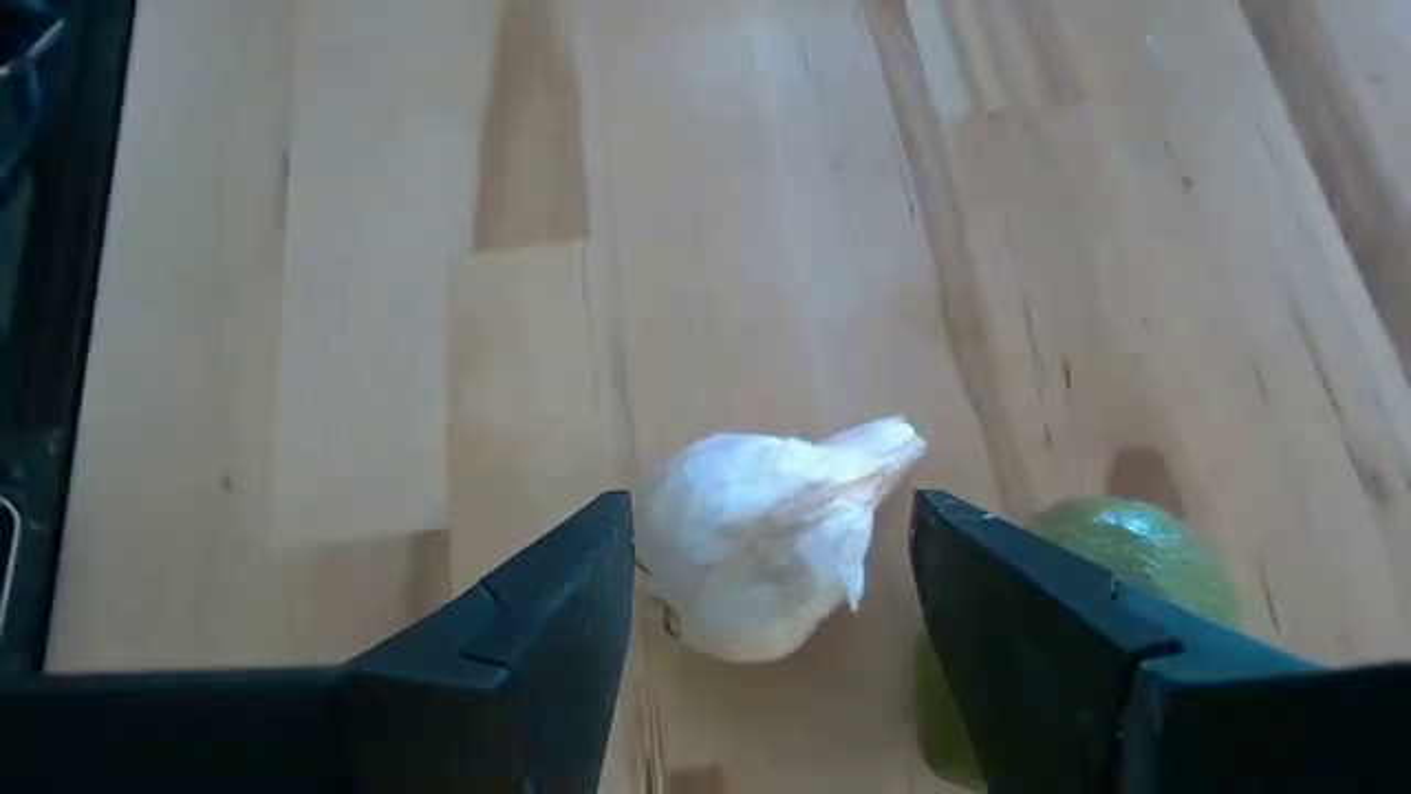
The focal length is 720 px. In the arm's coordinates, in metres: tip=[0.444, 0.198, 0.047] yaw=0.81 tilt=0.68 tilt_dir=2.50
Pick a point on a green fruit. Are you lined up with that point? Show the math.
Green fruit: pixel (1158, 556)
Where the gripper would land if it went straight down: (789, 536)
Error right in the image ≈ 0.061 m
Error up in the image ≈ -0.005 m
Image right, in the arm's axes = (cos(yaw), sin(yaw)) = (cos(0.81), sin(0.81)) = (0.689, 0.724)
Image up, in the arm's axes = (-sin(yaw), cos(yaw)) = (-0.724, 0.689)
Move = error right * image right + error up * image up = 0.061 * (0.689, 0.724) + (-0.005) * (-0.724, 0.689) = (0.046, 0.041) m
Goal = tip + move = (0.444, 0.198) + (0.046, 0.041) = (0.490, 0.239) m
Distance to move = sqrt(0.046^2 + 0.041^2) = 0.062 m
Lined up (within 0.02 m)? 0.062 >= 0.02, so no
